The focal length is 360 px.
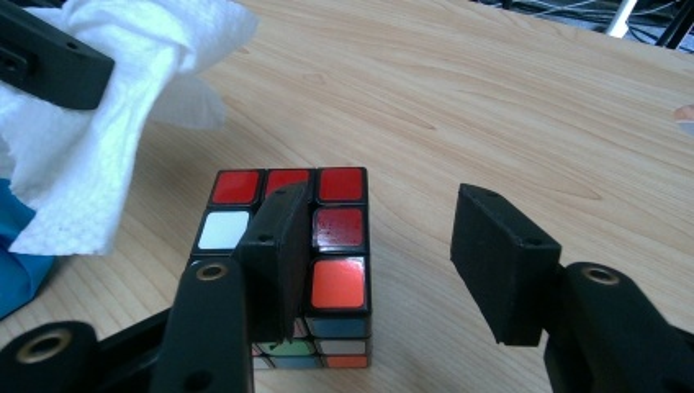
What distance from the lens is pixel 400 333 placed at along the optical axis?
5.74 inches

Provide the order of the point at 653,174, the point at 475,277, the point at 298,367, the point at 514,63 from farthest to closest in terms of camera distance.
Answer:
1. the point at 514,63
2. the point at 653,174
3. the point at 298,367
4. the point at 475,277

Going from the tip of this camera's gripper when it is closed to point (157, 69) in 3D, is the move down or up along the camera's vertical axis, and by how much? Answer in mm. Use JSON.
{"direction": "up", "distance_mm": 51}

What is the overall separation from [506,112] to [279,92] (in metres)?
0.159

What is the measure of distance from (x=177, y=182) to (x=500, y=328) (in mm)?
188

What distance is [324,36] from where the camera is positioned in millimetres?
314

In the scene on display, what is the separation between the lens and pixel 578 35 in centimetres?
29.5

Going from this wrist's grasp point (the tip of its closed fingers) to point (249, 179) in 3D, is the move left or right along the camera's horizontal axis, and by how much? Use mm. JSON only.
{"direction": "left", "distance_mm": 41}

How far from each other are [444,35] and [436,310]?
0.246 metres

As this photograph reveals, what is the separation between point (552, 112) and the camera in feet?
0.760

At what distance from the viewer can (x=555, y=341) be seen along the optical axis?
0.071 metres

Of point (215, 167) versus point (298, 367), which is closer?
point (298, 367)

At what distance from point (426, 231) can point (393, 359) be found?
0.208 ft

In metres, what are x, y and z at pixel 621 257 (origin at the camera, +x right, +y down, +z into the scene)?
(0.126, 0.028, 0.162)

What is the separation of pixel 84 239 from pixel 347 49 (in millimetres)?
243

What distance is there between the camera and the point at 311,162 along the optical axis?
212 millimetres

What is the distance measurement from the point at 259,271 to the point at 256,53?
10.83 inches

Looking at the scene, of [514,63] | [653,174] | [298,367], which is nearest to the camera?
[298,367]

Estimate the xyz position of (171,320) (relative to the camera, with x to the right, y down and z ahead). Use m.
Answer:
(-0.027, 0.019, 0.054)

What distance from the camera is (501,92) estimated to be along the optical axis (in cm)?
24.8

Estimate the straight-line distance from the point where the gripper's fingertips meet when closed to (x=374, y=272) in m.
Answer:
0.059

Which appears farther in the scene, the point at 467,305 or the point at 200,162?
the point at 200,162

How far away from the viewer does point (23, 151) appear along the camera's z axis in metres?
0.119

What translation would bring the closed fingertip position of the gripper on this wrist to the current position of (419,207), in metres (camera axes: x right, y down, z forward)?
(0.030, -0.001, 0.075)

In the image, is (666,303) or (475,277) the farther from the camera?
(666,303)

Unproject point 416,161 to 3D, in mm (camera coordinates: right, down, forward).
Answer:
(41, -20, 209)

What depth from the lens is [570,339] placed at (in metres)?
0.067
